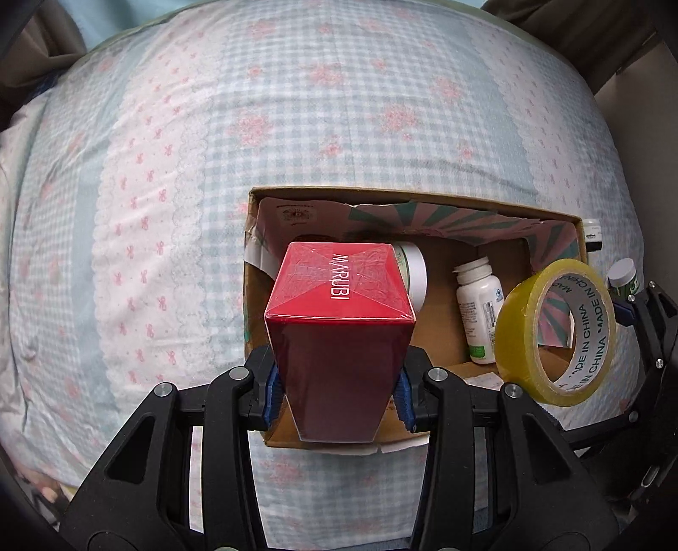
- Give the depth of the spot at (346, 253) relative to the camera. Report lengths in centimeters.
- 10.1 centimeters
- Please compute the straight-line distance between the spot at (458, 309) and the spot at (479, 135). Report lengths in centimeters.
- 22.4 centimeters
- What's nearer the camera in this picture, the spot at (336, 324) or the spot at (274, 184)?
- the spot at (336, 324)
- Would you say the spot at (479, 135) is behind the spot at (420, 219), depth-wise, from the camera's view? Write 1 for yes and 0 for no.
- 1
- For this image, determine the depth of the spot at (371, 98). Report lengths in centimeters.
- 27.0 centimeters
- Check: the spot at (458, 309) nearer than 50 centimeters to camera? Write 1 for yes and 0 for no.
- 1
